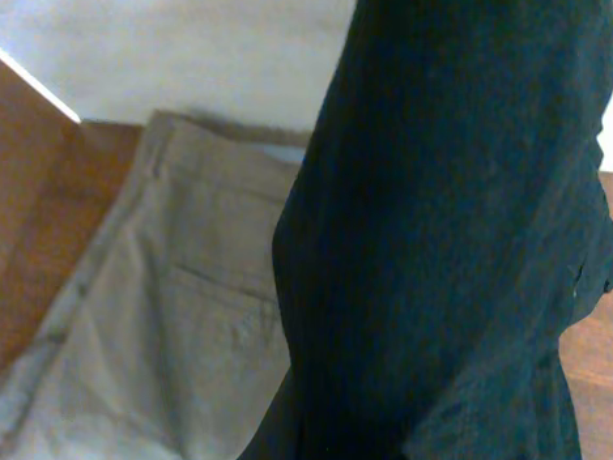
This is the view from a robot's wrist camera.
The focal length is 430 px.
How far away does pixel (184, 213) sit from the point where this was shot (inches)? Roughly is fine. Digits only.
13
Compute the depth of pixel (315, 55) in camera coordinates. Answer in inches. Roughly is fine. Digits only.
11
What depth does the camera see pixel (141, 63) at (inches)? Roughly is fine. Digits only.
13
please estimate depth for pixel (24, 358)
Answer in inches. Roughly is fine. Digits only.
13
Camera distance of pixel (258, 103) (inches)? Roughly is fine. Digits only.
13
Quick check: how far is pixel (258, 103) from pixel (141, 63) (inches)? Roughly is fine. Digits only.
4
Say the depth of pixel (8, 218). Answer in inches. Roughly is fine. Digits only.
15
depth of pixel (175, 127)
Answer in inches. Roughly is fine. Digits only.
14
